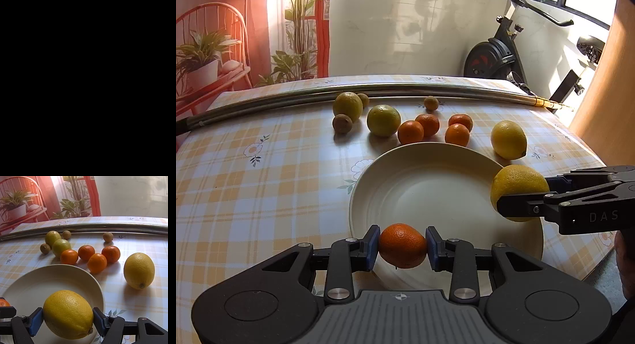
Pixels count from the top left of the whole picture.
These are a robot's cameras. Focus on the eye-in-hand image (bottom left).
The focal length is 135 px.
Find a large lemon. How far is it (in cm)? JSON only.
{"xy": [68, 314], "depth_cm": 11.5}
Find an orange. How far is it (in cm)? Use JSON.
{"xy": [0, 303], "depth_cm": 20.0}
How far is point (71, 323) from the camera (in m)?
0.113
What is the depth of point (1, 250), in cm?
47.5
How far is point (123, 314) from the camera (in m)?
0.188
